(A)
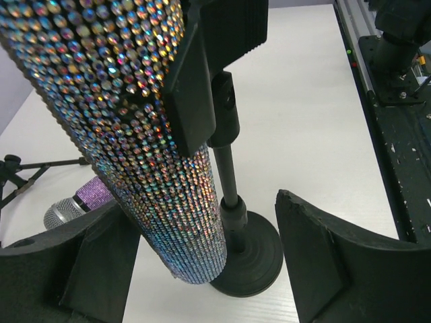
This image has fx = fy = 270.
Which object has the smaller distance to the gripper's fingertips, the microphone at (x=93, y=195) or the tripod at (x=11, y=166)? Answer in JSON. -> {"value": "microphone"}
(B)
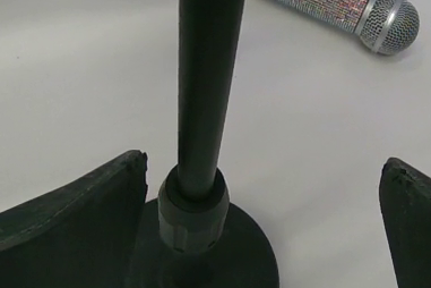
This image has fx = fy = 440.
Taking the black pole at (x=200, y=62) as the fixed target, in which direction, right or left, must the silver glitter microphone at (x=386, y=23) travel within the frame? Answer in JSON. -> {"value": "left"}
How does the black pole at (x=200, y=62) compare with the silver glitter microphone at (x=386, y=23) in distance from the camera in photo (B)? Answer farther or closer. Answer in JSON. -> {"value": "closer"}
